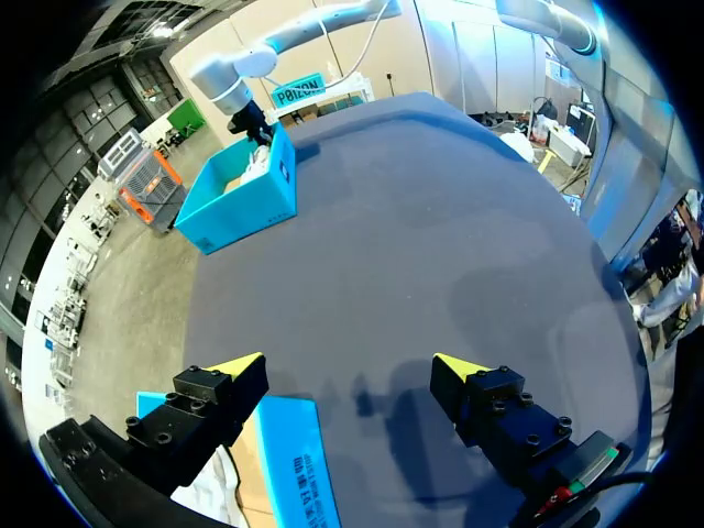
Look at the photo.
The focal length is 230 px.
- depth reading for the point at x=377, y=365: 319 millimetres
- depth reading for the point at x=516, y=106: 1662 millimetres
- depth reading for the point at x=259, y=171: 554 millimetres
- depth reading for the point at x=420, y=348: 316 millimetres
